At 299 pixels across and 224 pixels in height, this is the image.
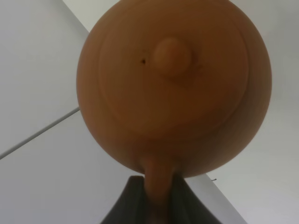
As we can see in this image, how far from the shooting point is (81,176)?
373 millimetres

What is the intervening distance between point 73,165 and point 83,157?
19mm

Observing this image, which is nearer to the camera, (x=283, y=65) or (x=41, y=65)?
(x=283, y=65)

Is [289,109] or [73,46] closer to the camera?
[289,109]

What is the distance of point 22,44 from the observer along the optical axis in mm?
348

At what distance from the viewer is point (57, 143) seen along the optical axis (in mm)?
386

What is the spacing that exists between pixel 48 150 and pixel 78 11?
191mm

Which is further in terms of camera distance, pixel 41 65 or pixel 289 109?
pixel 41 65

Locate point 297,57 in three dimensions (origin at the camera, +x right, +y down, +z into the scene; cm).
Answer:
(8.8, -3.1, 17.0)

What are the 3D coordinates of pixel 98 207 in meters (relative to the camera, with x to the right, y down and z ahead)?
(-0.064, 0.123, 0.363)

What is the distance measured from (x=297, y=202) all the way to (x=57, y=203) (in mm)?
283

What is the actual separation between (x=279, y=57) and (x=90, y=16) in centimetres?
18.3

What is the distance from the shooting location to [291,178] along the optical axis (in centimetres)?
21.4

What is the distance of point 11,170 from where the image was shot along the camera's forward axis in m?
0.384

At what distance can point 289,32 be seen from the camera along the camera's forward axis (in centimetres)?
16.5

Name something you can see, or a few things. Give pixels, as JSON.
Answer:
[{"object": "handle", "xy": [158, 187]}]

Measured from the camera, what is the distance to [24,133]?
1.283 ft

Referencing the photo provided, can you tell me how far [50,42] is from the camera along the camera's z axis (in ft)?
1.167
